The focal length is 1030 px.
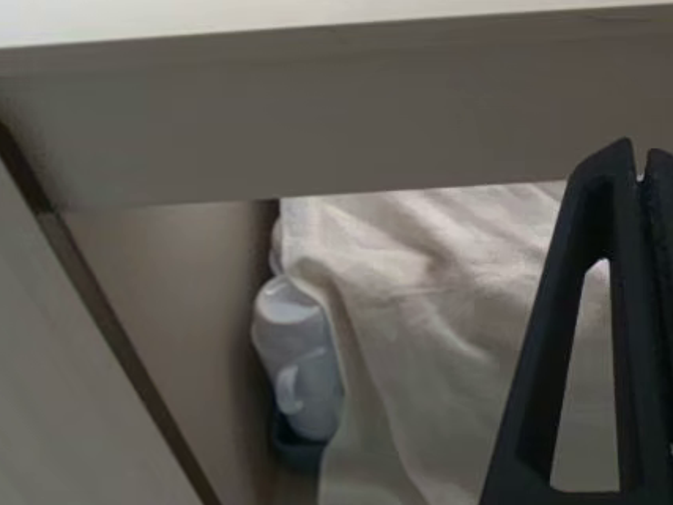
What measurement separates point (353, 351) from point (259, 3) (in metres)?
0.369

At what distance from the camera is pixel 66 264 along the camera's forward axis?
0.577 metres

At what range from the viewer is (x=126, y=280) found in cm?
63.8

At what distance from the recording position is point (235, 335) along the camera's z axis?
2.655 ft

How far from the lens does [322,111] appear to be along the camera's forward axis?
485mm

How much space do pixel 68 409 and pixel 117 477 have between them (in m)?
0.077

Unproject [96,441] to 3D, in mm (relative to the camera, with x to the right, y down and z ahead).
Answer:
(-145, 118, 692)

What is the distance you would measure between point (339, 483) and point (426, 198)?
238 mm

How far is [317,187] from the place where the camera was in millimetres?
523

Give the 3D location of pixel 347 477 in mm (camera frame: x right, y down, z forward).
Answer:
(12, 177, 832)

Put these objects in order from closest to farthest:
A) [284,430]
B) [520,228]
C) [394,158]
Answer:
[394,158], [520,228], [284,430]

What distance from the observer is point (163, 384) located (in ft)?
2.246

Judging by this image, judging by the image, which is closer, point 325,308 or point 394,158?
point 394,158

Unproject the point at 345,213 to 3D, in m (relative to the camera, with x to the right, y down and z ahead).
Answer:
(0.010, -0.031, 0.816)

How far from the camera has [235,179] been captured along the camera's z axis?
1.726 ft

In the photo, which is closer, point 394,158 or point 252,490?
point 394,158

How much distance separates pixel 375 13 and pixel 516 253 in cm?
35.6

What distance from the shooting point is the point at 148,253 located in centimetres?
66.7

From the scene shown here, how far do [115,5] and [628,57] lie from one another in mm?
232

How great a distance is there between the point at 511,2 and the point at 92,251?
28.4 cm

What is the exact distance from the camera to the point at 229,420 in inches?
31.06

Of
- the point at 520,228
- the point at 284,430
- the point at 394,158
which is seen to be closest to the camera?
the point at 394,158

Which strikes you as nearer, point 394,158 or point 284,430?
point 394,158
